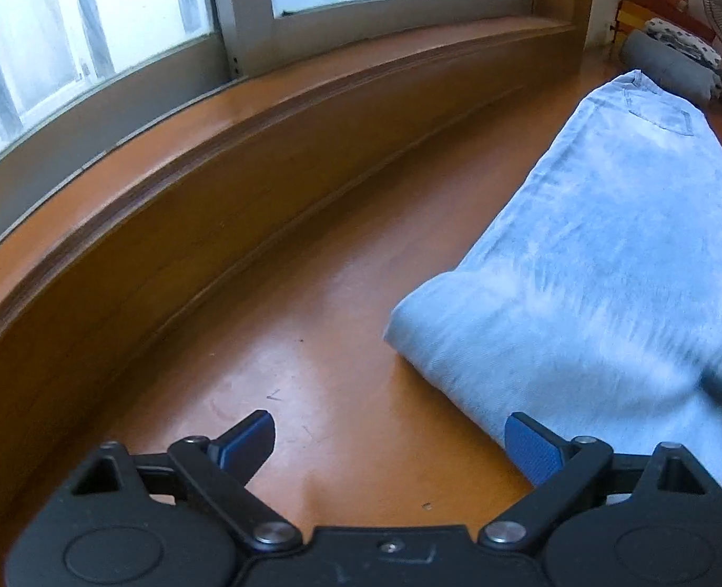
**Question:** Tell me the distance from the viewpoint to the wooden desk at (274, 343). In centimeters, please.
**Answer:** Close to 22.3cm.

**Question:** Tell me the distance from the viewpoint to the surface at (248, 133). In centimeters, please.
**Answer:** Close to 22.2cm.

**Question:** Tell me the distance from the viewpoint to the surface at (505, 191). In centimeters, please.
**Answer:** Close to 30.7cm.

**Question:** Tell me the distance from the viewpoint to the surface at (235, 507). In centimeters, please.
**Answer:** Close to 6.4cm.

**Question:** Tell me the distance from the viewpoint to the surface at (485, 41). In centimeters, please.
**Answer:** Close to 37.7cm.

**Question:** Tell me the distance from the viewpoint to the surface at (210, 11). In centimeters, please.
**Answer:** Close to 27.2cm.

